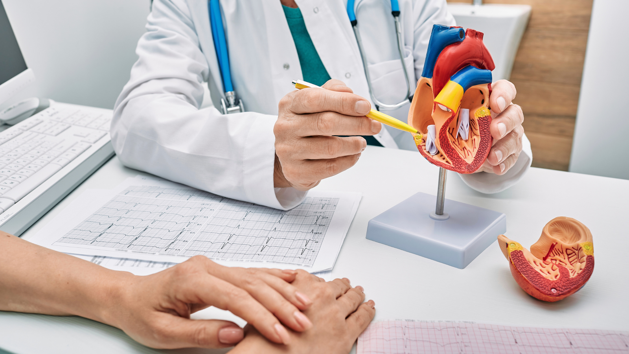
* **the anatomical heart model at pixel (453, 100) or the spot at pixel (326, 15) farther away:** The spot at pixel (326, 15).
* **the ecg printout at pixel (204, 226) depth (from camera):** 481 millimeters.
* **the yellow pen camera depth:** 439 millimeters.
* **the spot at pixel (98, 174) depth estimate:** 607 millimeters.
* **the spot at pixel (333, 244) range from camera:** 446 millimeters.
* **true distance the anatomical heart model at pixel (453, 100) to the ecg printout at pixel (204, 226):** 254 millimeters.
